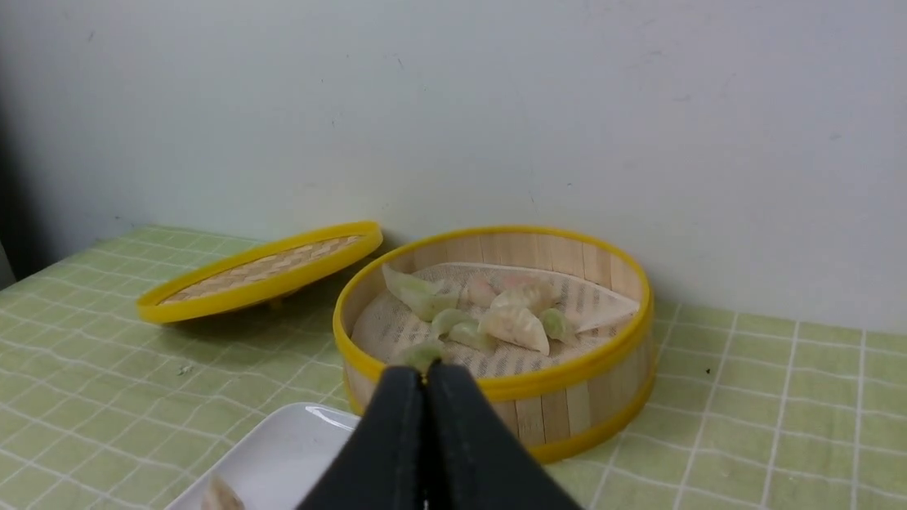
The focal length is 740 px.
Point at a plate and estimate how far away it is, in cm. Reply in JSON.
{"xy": [273, 466], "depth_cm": 55.9}
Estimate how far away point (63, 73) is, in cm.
105.7
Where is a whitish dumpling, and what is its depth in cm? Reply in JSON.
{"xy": [509, 323], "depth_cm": 59.9}
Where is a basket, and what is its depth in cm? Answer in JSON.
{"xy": [567, 402], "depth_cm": 50.5}
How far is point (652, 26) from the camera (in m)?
0.598
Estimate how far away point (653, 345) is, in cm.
57.6
